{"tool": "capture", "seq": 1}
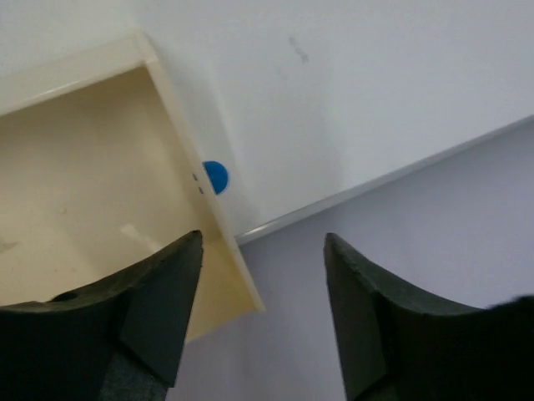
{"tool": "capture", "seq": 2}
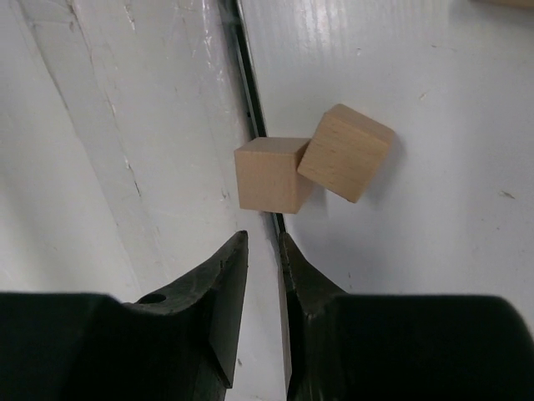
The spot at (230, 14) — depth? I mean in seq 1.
17.1cm
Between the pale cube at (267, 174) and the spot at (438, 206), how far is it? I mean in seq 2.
8.4cm
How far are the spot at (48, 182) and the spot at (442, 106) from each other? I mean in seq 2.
30.0cm
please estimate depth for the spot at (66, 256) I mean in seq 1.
21.0cm
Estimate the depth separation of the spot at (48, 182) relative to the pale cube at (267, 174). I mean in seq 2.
12.7cm
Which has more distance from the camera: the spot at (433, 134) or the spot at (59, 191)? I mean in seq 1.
The spot at (433, 134)
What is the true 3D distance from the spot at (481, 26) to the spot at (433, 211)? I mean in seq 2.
8.1cm
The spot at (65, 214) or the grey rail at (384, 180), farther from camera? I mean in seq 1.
The grey rail at (384, 180)
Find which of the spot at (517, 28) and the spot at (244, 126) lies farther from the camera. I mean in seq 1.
The spot at (517, 28)
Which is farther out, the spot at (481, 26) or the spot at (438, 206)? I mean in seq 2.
The spot at (438, 206)
